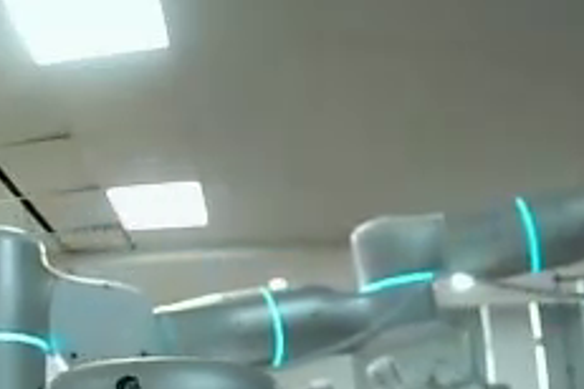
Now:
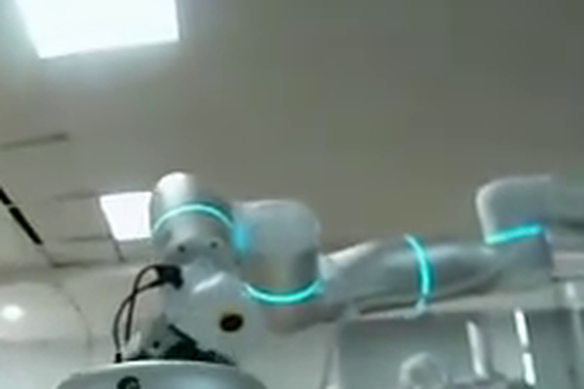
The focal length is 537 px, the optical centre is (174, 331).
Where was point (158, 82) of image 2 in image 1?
[153, 84]
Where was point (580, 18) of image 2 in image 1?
[577, 18]
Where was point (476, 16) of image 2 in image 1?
[468, 16]
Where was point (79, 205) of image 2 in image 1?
[87, 197]
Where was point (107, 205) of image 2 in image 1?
[114, 197]
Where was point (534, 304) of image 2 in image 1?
[542, 299]
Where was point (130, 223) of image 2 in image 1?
[138, 214]
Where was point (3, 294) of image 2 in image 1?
hidden
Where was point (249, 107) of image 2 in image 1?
[244, 106]
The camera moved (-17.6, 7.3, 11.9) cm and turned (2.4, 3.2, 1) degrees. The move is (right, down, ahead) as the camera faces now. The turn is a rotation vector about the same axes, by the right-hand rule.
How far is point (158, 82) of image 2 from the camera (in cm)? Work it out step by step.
In image 1: (153, 84)
Lens distortion: too large to triangulate
Depth ~ 226.2 cm
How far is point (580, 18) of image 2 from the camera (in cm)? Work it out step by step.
In image 1: (577, 18)
Lens distortion: too large to triangulate
Depth ~ 159.1 cm
